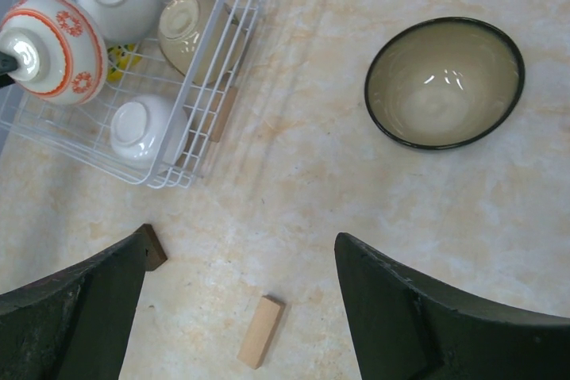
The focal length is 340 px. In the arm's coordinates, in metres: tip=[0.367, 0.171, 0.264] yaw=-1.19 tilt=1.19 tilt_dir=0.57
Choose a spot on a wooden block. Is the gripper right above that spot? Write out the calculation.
Wooden block: pixel (264, 323)
Going straight down, the gripper lands at: (341, 270)
Gap right in the image ~ -0.085 m
Gap up in the image ~ -0.055 m
Image right, in the arm's axes = (cos(yaw), sin(yaw)) = (cos(-1.19), sin(-1.19)) = (0.372, -0.928)
Image up, in the arm's axes = (-sin(yaw), cos(yaw)) = (0.928, 0.372)
Move = gap right * image right + gap up * image up = -0.085 * (0.372, -0.928) + (-0.055) * (0.928, 0.372) = (-0.083, 0.058) m
Target = tip + move = (0.367, 0.171) + (-0.083, 0.058) = (0.284, 0.229) m
Length of the move = sqrt((-0.083)**2 + 0.058**2) = 0.101 m
Lined up (within 0.02 m)? 0.101 >= 0.02, so no
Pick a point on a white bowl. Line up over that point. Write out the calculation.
White bowl: pixel (49, 36)
Going straight down, the gripper lands at: (341, 270)
Gap right in the image ~ -0.225 m
Gap up in the image ~ 0.214 m
Image right, in the arm's axes = (cos(yaw), sin(yaw)) = (cos(-1.19), sin(-1.19)) = (0.372, -0.928)
Image up, in the arm's axes = (-sin(yaw), cos(yaw)) = (0.928, 0.372)
Move = gap right * image right + gap up * image up = -0.225 * (0.372, -0.928) + 0.214 * (0.928, 0.372) = (0.115, 0.288) m
Target = tip + move = (0.367, 0.171) + (0.115, 0.288) = (0.482, 0.459) m
Length of the move = sqrt(0.115**2 + 0.288**2) = 0.310 m
Lined up before the move (within 0.02 m)? 0.310 >= 0.02, so no
